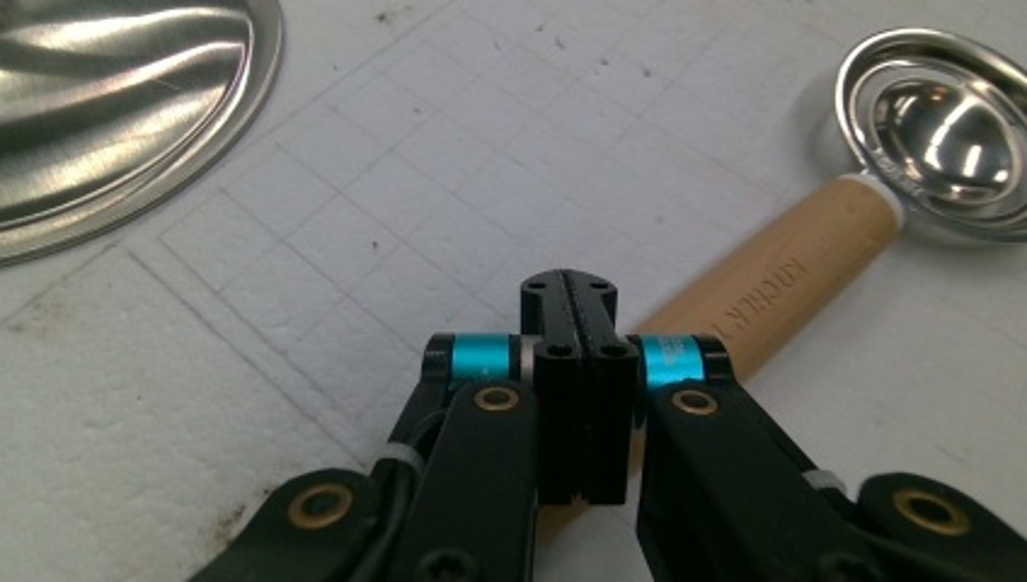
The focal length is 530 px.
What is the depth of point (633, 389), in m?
0.08
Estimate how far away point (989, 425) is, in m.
0.12
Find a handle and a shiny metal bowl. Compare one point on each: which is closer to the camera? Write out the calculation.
Handle: pixel (749, 301), depth ≈ 11.5 cm
Shiny metal bowl: pixel (928, 90), depth ≈ 16.0 cm
Depths: 11.5 < 16.0
Closer: handle
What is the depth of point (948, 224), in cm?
14.1
